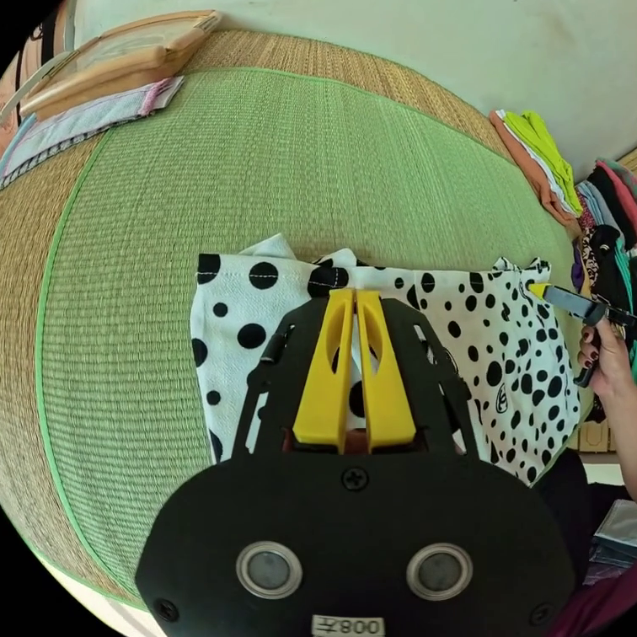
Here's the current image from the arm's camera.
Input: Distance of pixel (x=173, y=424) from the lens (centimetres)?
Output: 18.9
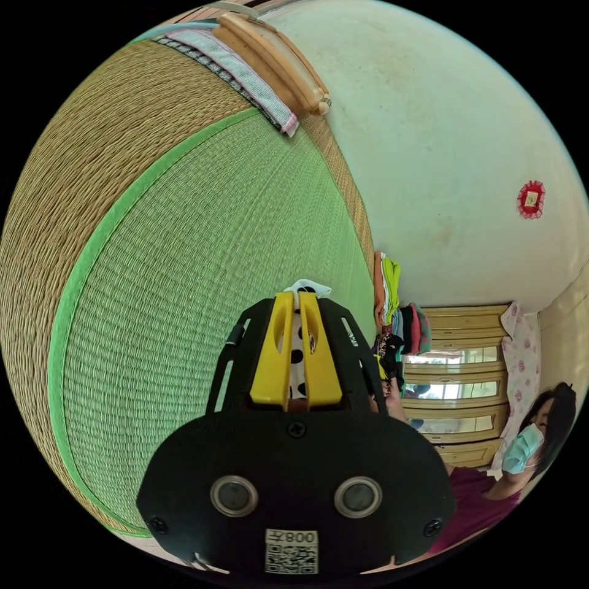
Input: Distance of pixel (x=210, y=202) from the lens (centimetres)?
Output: 16.2
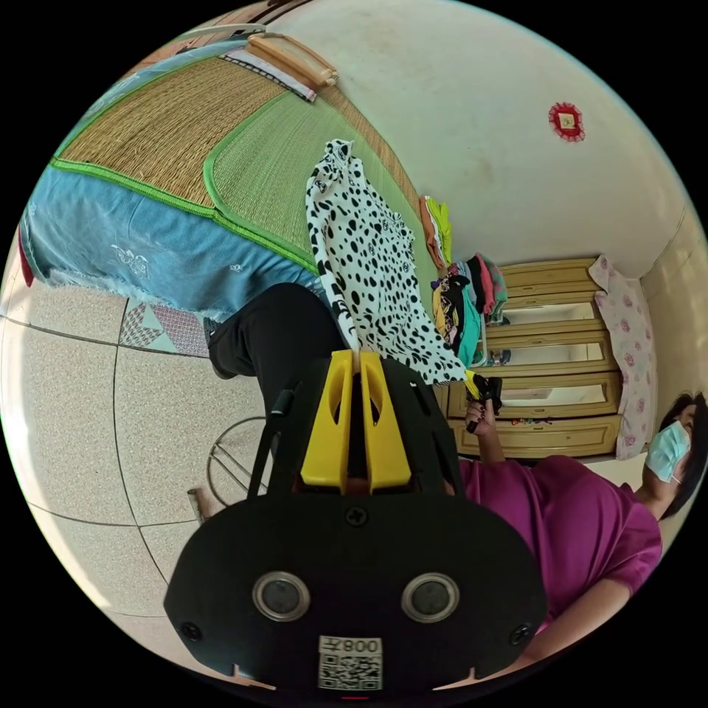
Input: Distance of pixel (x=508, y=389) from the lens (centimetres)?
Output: 181.5
